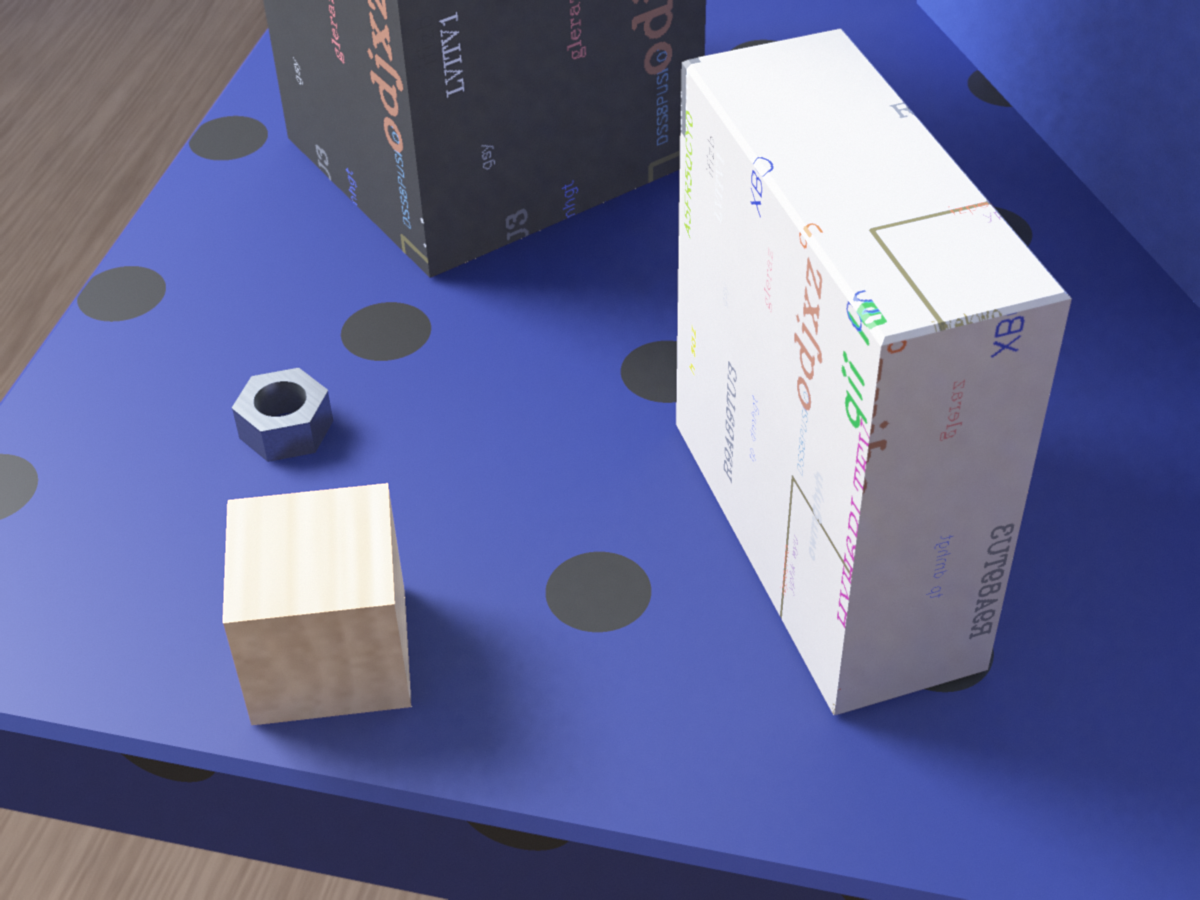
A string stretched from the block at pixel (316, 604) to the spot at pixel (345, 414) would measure seventy-seven millimetres.
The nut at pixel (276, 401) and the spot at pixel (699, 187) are one hundred two millimetres apart.
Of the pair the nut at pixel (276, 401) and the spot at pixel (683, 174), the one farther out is the nut at pixel (276, 401).
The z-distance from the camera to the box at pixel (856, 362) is two hundred thirty-one millimetres.
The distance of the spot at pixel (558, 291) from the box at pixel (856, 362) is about one hundred thirty-seven millimetres.
